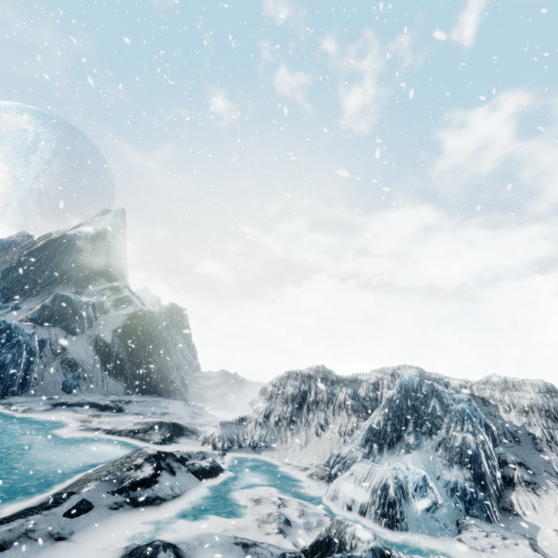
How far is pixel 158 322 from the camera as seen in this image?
40.5m

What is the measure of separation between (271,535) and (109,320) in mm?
36501

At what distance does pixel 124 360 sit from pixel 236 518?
1139 inches

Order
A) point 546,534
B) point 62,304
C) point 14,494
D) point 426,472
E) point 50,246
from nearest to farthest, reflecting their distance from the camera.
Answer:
point 14,494 < point 546,534 < point 426,472 < point 62,304 < point 50,246

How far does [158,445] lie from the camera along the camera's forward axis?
14.9m

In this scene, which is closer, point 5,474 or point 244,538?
point 244,538

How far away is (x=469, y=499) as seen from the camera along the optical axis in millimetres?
11242

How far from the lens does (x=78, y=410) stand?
2023 centimetres

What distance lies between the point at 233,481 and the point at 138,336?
2841 cm

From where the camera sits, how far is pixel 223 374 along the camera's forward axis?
71192 millimetres

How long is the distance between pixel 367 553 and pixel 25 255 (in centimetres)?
5742

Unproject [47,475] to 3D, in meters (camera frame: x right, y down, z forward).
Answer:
(-8.23, 6.98, 10.30)

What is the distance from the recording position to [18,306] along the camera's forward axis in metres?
37.4

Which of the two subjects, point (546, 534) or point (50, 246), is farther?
point (50, 246)

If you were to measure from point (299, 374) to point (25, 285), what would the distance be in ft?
143

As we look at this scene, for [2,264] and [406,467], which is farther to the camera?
[2,264]

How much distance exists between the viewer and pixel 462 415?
1475 centimetres

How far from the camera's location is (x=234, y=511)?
372 inches

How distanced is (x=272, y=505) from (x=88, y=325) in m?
33.3

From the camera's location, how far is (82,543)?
650 centimetres

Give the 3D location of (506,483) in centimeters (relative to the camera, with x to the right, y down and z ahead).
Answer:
(915, 826, 1220)

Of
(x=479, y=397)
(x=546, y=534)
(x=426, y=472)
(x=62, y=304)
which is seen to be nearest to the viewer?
(x=546, y=534)

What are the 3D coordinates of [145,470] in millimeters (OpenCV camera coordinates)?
(-4454, 6403, 9773)
